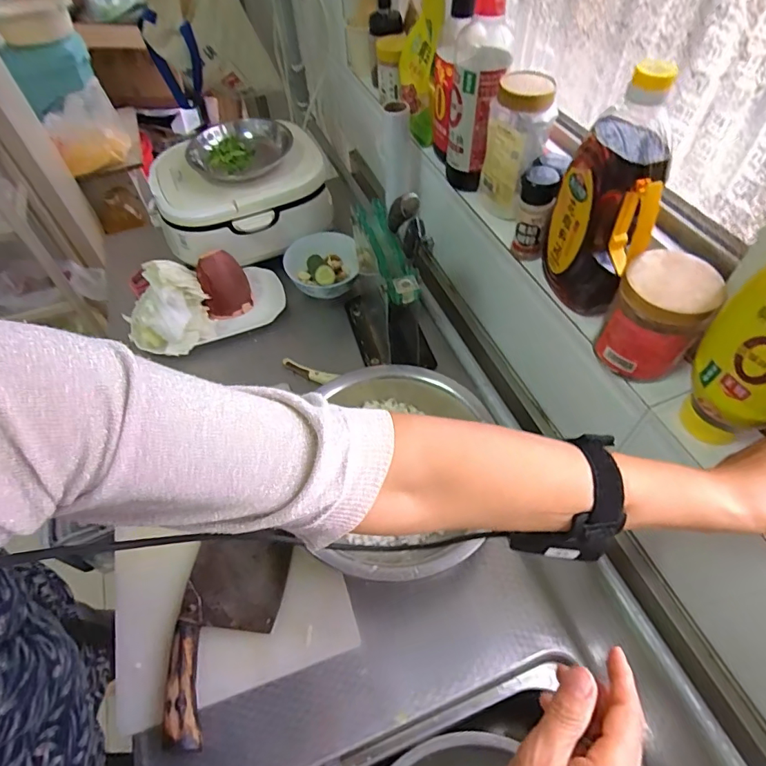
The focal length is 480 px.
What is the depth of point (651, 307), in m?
0.446
